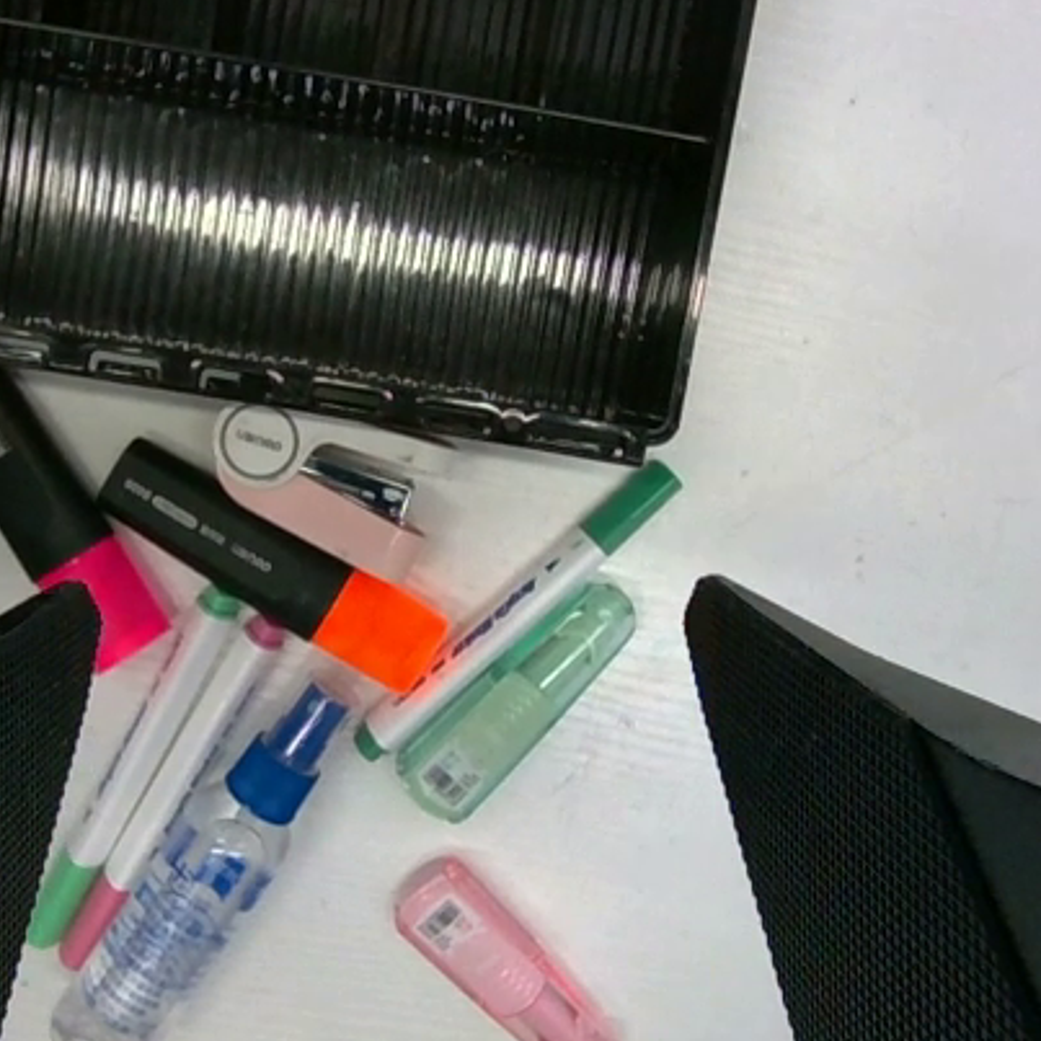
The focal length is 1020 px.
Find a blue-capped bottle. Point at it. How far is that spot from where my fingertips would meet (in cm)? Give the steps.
Where the fingertips would meet: pixel (390, 588), depth ≈ 14.9 cm
Blue-capped bottle: pixel (220, 856), depth ≈ 28.6 cm
Ahead = object depth - fingertip depth = 28.6 - 14.9 = 13.7 cm
Right of the fingertips ≈ -4.9 cm
Down from the fingertips ≈ 9.2 cm
Total distance = sqrt(ahead^2 + right^2 + down^2) = sqrt(13.7^2 + (-4.9)^2 + 9.2^2) = 17.2 cm
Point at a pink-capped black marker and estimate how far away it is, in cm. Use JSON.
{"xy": [60, 538], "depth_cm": 28.2}
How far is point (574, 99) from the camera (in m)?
0.28
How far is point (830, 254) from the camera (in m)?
0.29
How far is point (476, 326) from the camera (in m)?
0.29
